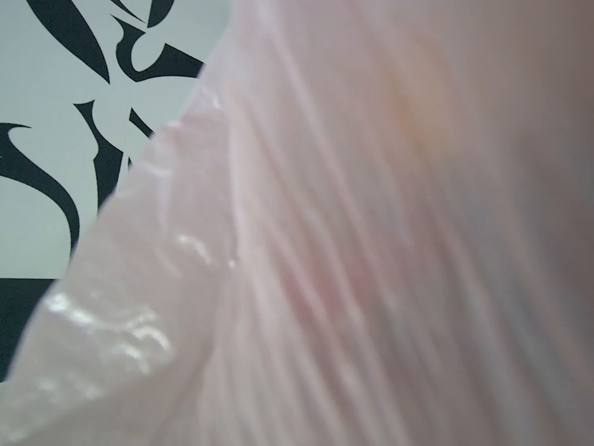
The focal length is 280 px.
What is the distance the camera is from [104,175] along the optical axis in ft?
1.285

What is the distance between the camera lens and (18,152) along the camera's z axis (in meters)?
0.344

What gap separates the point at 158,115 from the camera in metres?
0.424

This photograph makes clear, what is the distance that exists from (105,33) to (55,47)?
0.197 feet

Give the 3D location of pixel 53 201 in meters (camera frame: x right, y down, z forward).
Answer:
(-0.297, -0.026, 0.364)

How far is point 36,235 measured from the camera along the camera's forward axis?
0.357 meters

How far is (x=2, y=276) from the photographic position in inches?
13.45

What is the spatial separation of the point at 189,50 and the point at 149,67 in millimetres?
70

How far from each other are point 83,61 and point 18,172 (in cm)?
15.0

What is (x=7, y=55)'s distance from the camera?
337 millimetres

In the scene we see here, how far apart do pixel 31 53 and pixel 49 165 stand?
0.123 metres

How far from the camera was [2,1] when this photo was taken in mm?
332

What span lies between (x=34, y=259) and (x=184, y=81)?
0.296 m

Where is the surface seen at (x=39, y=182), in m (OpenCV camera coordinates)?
(-0.307, -0.047, 0.356)

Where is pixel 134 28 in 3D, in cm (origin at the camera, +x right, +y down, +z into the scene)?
(-22.7, -25.7, 40.4)

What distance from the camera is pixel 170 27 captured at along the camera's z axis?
0.430m

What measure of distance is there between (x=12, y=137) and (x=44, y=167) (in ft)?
0.130

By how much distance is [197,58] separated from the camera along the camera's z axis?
45.3 centimetres
